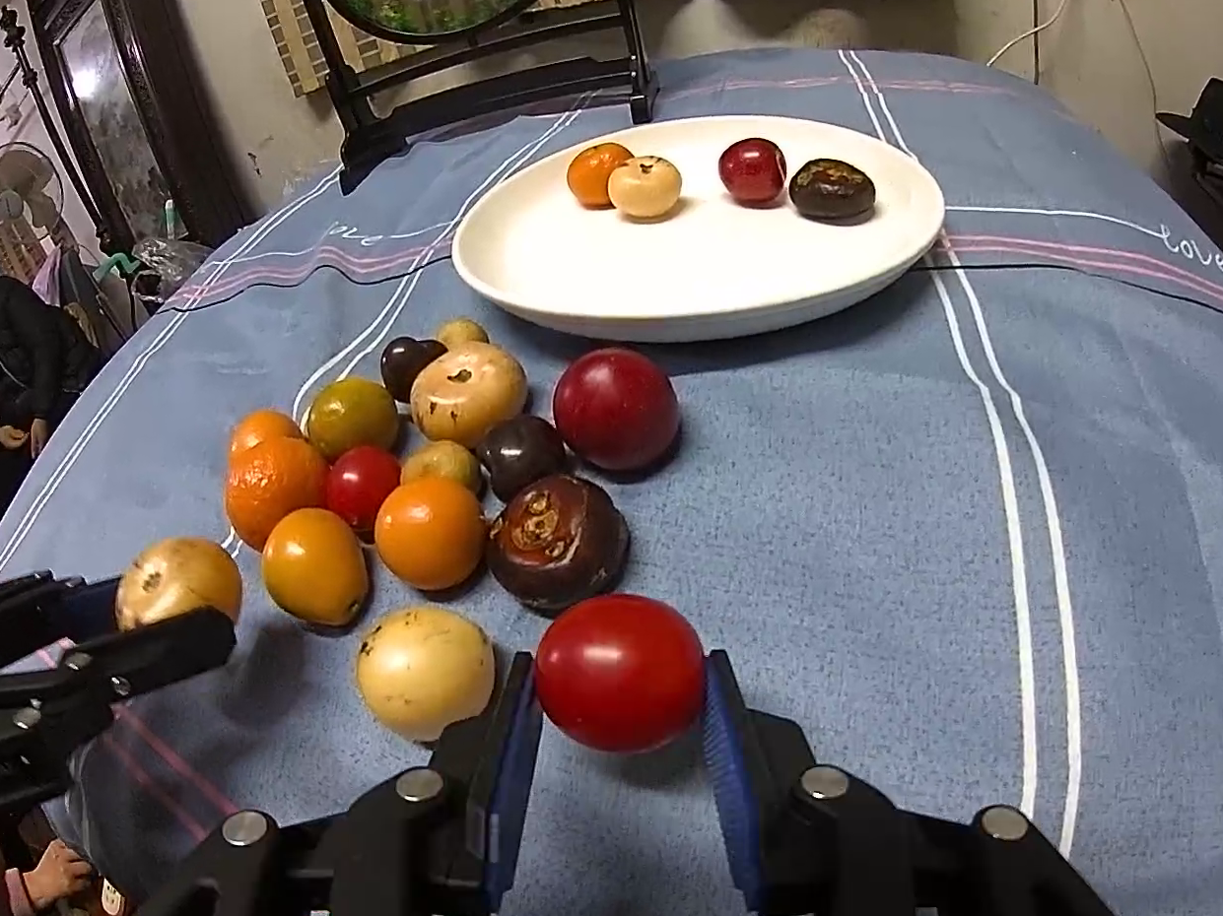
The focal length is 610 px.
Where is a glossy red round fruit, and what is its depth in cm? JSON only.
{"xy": [621, 672], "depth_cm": 10.5}
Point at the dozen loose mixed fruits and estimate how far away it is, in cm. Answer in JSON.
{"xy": [432, 531], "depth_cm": 17.4}
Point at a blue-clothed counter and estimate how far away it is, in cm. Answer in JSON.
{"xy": [1126, 485], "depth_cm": 15.2}
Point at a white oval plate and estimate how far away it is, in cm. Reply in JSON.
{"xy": [535, 278], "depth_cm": 29.5}
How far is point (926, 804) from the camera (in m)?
0.119
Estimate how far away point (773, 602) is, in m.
0.165
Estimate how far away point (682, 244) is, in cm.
29.3
